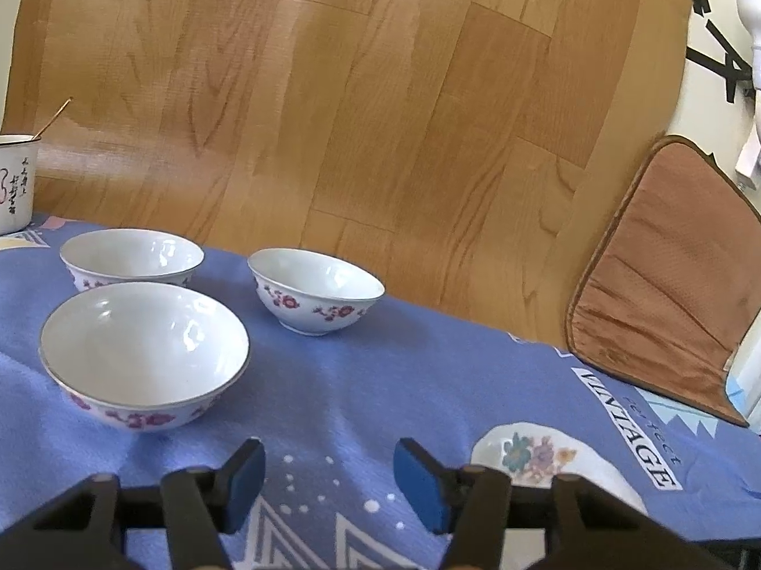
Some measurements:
In camera coordinates, the brown cushion located at 678,278 has a depth of 418 mm.
A grasp on the flowered bowl located at 313,302 requires a jaw opening of about 74 mm.
The z-distance from the camera to the flowered bowl located at 313,302 is 253 mm.
